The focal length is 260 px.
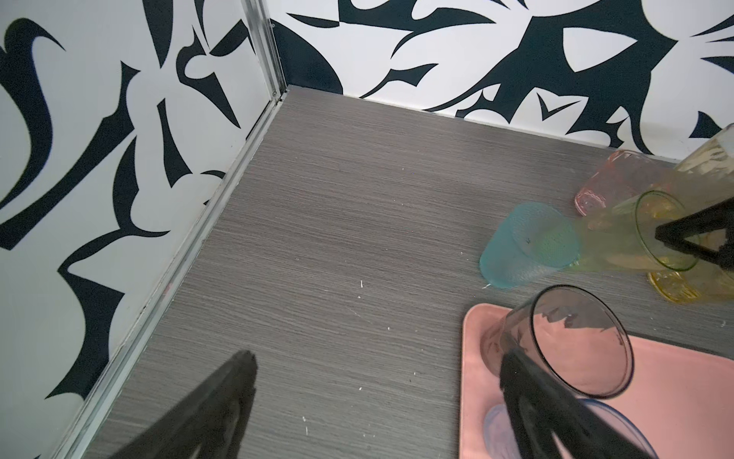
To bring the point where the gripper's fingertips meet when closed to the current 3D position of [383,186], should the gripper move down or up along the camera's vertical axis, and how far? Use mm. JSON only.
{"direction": "up", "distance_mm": 105}

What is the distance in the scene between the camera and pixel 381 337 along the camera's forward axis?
340 mm

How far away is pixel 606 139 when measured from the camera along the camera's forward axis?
55.9 cm

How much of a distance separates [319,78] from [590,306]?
605mm

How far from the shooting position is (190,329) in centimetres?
33.2

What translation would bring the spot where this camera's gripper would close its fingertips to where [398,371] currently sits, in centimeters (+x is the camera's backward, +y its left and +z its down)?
(-22.8, -2.8, 12.8)

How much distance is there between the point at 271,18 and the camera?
1.660 feet

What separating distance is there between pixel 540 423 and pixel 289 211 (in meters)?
0.404

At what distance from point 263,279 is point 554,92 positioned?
619 mm

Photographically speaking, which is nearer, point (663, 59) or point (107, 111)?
point (107, 111)

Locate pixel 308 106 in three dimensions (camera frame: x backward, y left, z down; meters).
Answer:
(-0.544, 0.144, -0.223)

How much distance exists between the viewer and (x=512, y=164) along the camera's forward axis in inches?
19.72

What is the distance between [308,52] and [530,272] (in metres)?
0.562

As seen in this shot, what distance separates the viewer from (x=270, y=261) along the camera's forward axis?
1.251ft

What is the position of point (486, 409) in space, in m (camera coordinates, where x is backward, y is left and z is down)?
(-0.307, -0.131, 0.213)

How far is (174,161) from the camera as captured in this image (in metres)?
0.393

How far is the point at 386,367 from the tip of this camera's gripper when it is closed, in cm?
26.1

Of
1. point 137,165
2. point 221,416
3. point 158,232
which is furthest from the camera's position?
point 158,232

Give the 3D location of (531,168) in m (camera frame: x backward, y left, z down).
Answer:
(-0.499, -0.301, -0.091)

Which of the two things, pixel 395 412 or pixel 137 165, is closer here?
pixel 395 412

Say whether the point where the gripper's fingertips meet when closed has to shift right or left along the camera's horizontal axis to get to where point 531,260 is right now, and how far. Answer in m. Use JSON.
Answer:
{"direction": "right", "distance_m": 0.170}

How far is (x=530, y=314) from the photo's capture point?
221 mm

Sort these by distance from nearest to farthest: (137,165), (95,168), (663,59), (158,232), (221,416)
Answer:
(221,416)
(95,168)
(137,165)
(158,232)
(663,59)

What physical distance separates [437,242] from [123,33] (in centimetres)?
47.1

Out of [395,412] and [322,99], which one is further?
[322,99]

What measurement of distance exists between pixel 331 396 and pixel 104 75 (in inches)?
16.87

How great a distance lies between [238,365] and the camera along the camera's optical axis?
9.0 centimetres
